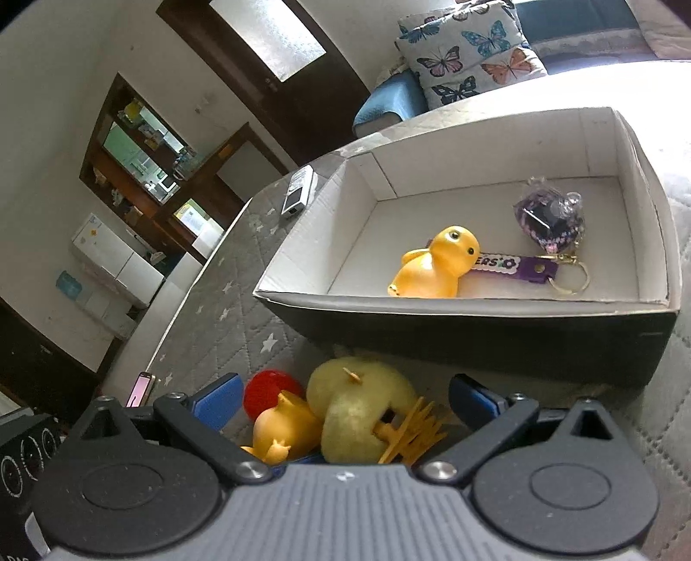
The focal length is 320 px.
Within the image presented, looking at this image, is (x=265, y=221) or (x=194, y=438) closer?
(x=194, y=438)

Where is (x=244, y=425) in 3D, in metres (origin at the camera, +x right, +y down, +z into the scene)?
(-0.095, 0.120, 0.278)

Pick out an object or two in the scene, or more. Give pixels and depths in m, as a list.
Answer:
- plush yellow duck [360, 408]: 0.156 m
- purple key tag [513, 266]: 0.199 m
- dark purple packet [549, 220]: 0.173 m

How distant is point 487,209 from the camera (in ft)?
0.84

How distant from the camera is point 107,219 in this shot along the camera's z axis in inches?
139.15

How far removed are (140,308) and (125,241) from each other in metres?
0.99

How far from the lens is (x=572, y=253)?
17.4 cm

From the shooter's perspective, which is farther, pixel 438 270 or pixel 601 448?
pixel 438 270

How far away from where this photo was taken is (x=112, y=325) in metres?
3.50

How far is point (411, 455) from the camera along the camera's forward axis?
0.15 meters

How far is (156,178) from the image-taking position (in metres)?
3.83

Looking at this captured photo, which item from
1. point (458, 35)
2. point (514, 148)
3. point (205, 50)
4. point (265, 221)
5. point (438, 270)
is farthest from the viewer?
point (205, 50)

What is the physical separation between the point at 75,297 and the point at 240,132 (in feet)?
10.41

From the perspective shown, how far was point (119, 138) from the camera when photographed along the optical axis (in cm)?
298.9

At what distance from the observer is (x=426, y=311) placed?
0.14m

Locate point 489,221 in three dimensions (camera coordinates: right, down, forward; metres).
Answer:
(0.122, -0.065, 0.246)

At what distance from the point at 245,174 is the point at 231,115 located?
596 mm

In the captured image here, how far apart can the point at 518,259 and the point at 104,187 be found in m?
4.99
